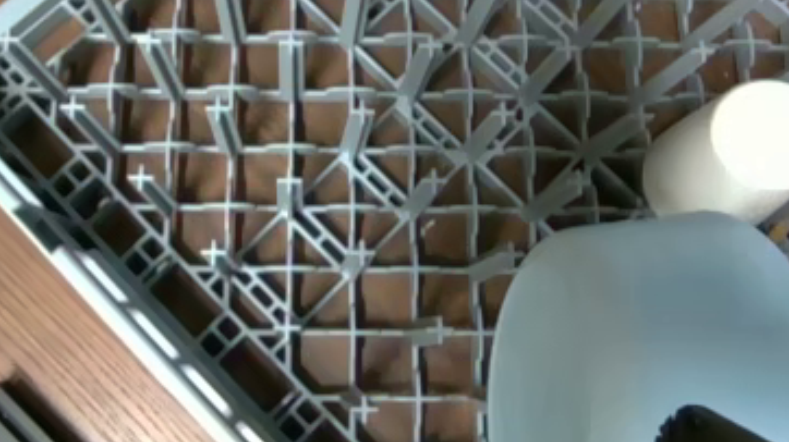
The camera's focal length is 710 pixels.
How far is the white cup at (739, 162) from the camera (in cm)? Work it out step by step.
Physical size ~ 6.4 cm
Edges: (705, 108), (772, 212)
Apparent size = sqrt((772 - 705)**2 + (212 - 108)**2) = 124 px
Distance from the camera = focal length * physical size / apparent size = 710 * 6.4 / 124 = 36.6 cm
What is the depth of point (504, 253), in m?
0.422
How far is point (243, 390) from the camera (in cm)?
42.0
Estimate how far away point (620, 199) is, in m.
0.447
